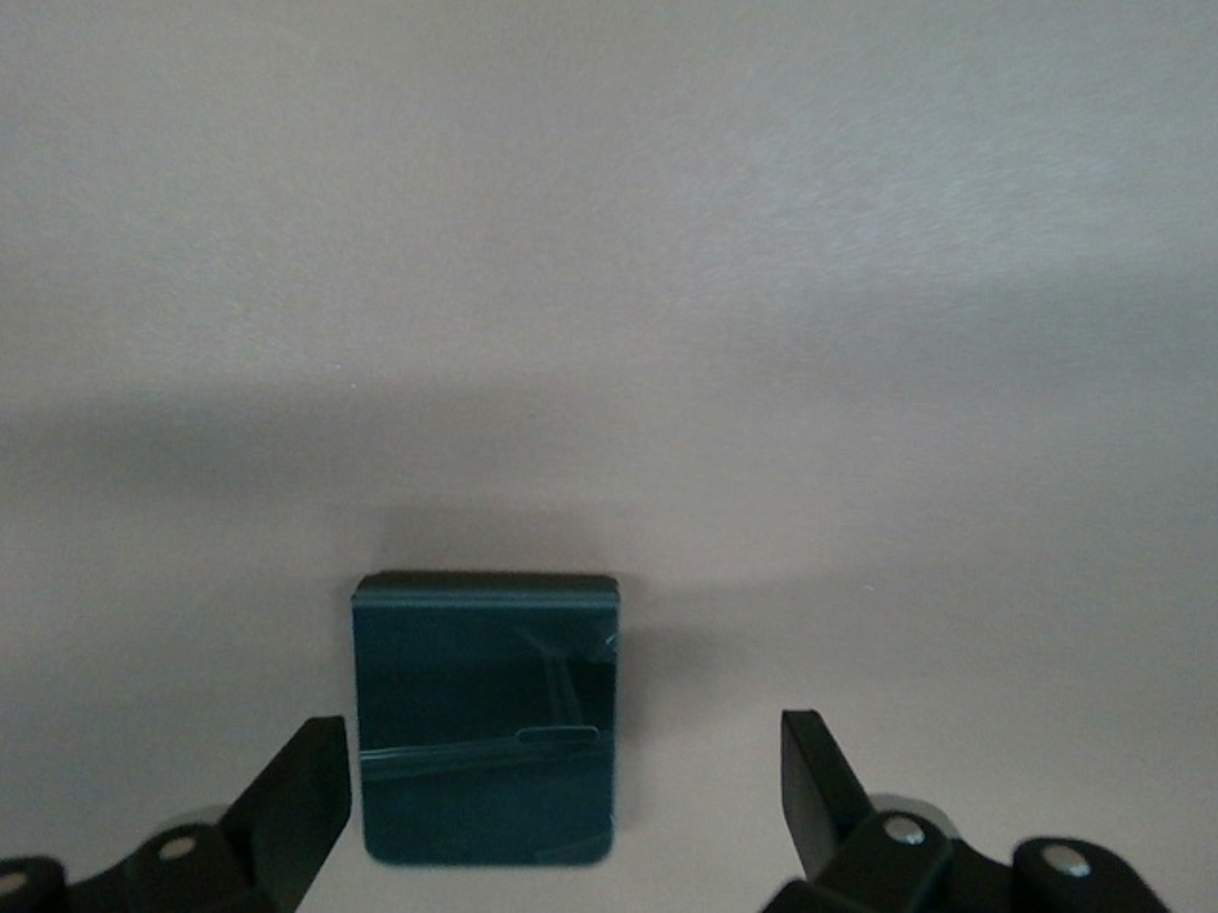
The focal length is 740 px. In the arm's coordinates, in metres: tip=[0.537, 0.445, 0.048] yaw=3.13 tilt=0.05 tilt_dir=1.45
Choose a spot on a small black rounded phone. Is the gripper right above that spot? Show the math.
Small black rounded phone: at (486, 719)
Going straight down, the gripper lands at: (572, 668)
Gap right in the image ≈ -0.023 m
Gap up in the image ≈ -0.014 m
Image right, in the arm's axes = (cos(yaw), sin(yaw)) = (cos(3.13), sin(3.13)) = (-1.000, 0.012)
Image up, in the arm's axes = (-sin(yaw), cos(yaw)) = (-0.012, -1.000)
Move = gap right × image right + gap up × image up = -0.023 × (-1.000, 0.012) + (-0.014) × (-0.012, -1.000) = (0.023, 0.014) m
New position = tip + move = (0.537, 0.445) + (0.023, 0.014) = (0.560, 0.459) m
Distance to move = √(0.023² + 0.014²) = 0.027 m
Lined up (within 0.02 m)? 0.027 ≥ 0.02, so no
